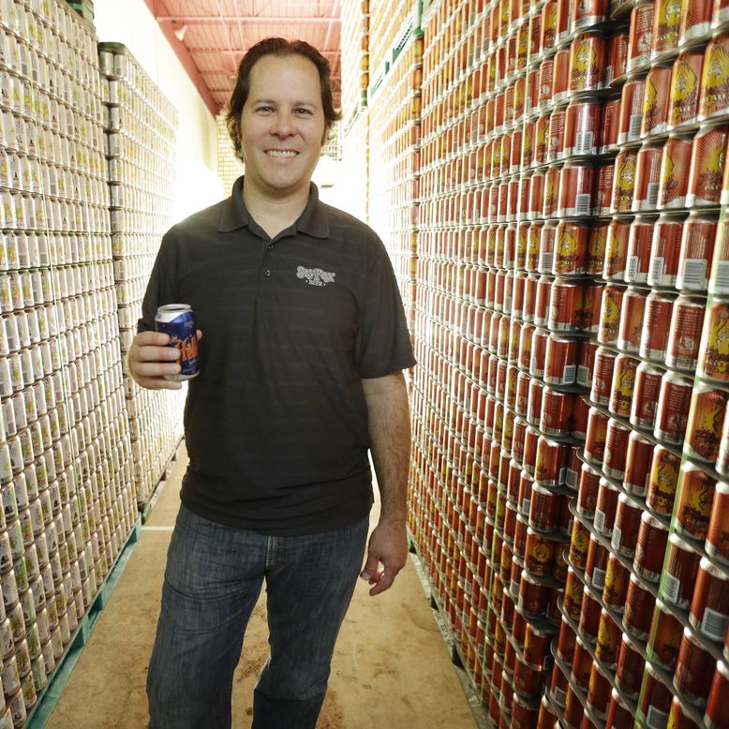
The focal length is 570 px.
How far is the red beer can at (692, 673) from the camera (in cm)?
98.4
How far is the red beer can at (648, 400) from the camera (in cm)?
113.9
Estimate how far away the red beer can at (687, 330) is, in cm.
102.1
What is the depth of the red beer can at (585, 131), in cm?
139.6
